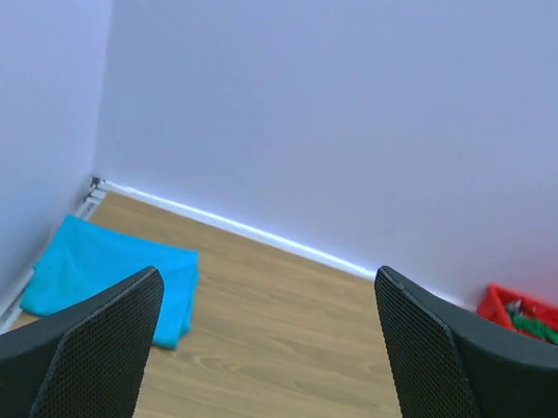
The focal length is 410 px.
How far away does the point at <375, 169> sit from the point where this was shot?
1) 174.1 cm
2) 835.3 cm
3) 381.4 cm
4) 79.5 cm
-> 4
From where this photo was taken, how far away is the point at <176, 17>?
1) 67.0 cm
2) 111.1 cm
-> 1
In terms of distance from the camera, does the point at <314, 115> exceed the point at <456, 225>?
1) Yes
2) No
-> 2
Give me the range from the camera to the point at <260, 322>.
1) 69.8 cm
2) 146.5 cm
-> 1
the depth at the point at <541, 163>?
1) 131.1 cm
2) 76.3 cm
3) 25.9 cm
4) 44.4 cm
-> 2
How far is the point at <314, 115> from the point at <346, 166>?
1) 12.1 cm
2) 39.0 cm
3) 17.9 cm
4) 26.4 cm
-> 1
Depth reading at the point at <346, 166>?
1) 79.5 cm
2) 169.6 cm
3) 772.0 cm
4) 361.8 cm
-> 1
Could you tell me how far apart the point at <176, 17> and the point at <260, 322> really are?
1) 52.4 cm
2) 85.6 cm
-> 1
